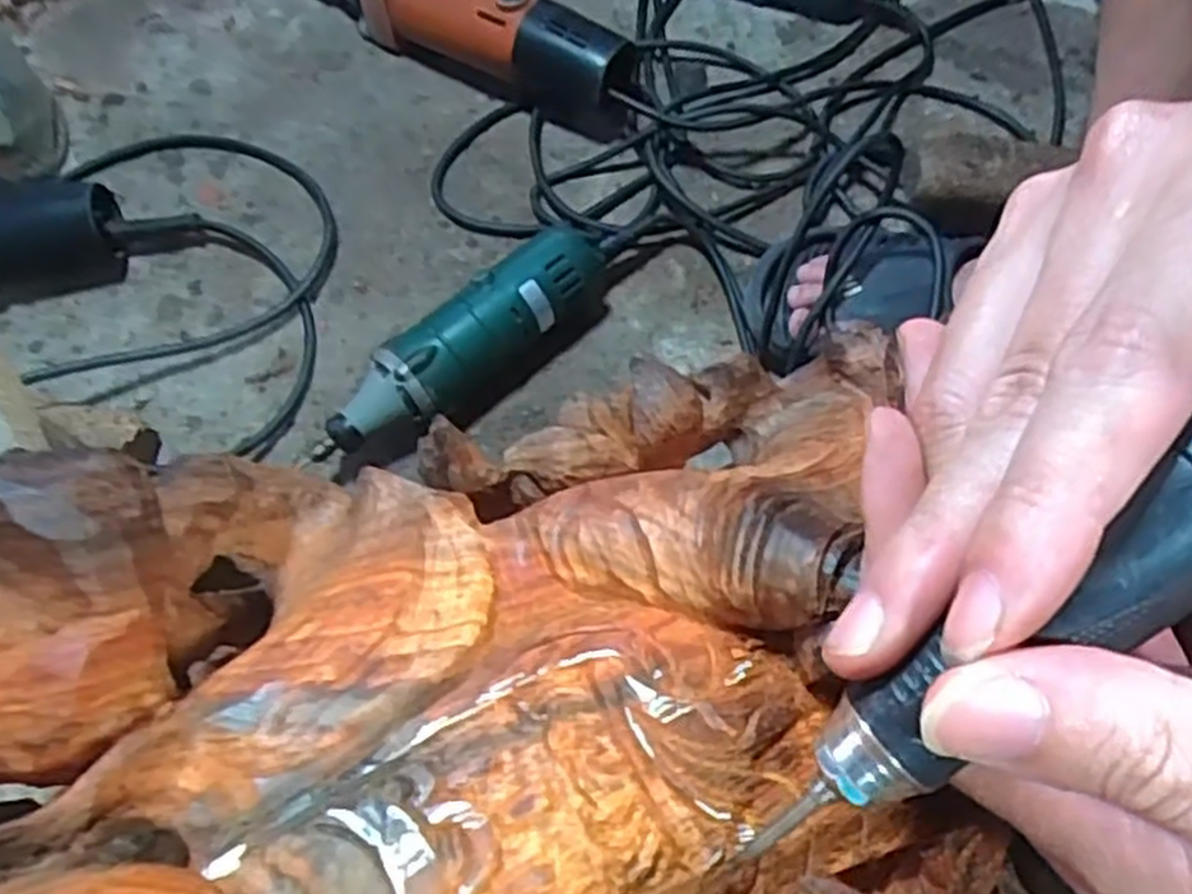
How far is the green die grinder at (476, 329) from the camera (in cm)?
56.7
